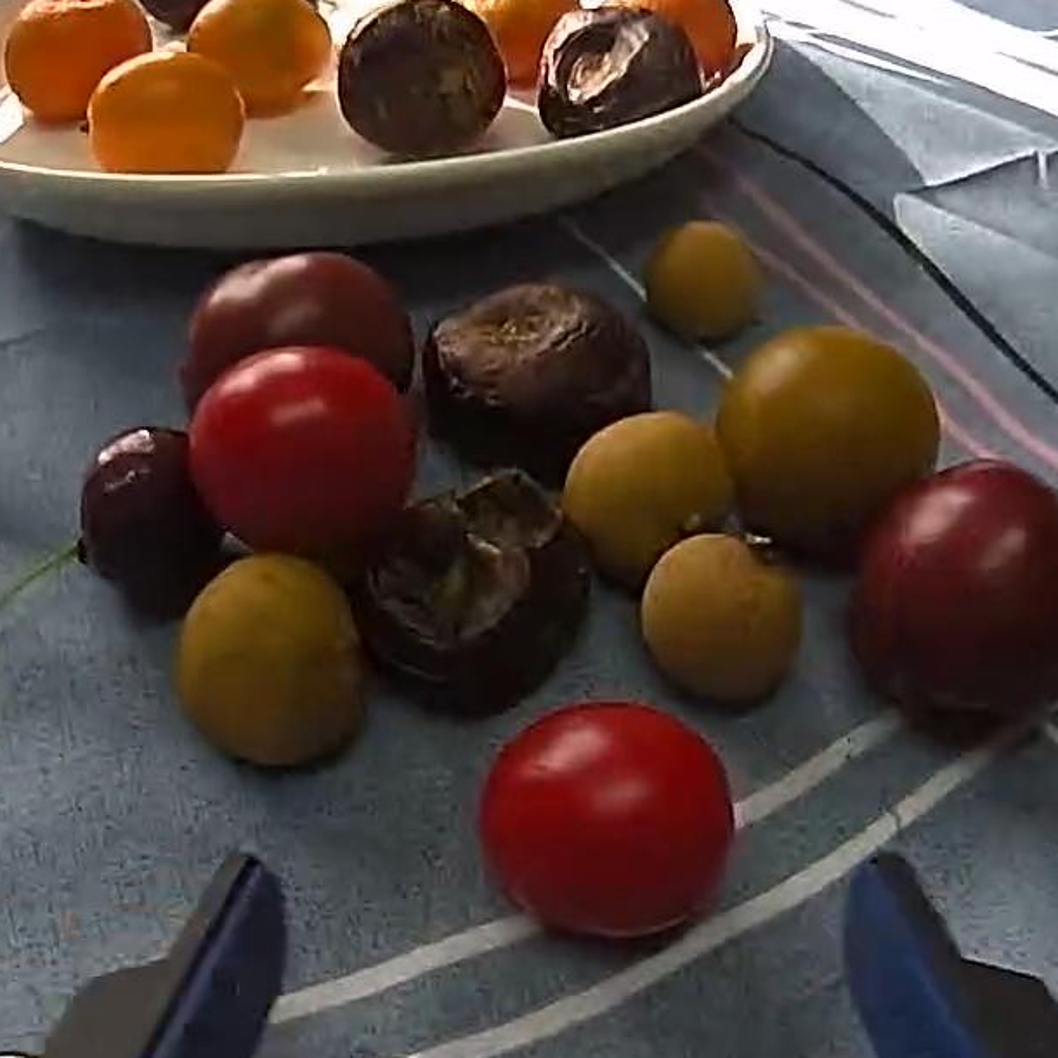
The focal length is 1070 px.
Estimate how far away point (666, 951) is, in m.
0.134
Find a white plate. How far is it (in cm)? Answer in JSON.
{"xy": [295, 207], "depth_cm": 20.0}
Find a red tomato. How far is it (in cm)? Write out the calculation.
Position in the image: (607, 821)
Endpoints: (479, 822), (734, 822)
Span in the image = 734 - 479 = 255 px
Physical span ≈ 3.1 cm
Distance from the camera = focal length × physical span / span in the image = 1070 × 3.1 / 255 = 13.0 cm
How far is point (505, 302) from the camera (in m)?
0.193
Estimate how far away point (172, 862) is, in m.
0.138
